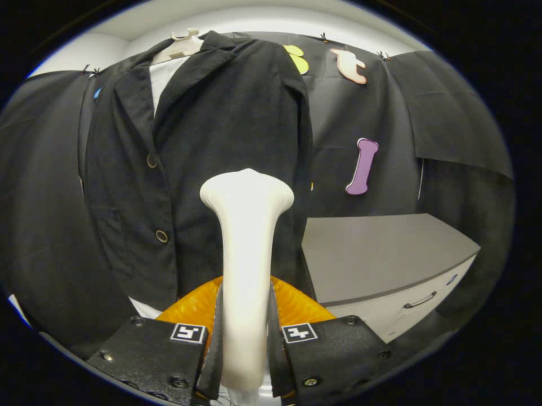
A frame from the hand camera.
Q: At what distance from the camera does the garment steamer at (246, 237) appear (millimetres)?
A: Roughly 121 millimetres.
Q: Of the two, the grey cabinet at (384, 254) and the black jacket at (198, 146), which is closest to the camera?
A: The black jacket sits closer.
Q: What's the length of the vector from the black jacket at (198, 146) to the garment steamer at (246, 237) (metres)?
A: 0.180 metres or so.
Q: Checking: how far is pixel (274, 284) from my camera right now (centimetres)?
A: Pixel (274, 284) sits about 12.1 centimetres away.
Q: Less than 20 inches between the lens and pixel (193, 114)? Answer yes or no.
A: Yes
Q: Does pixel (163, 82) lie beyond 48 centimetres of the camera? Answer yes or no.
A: No
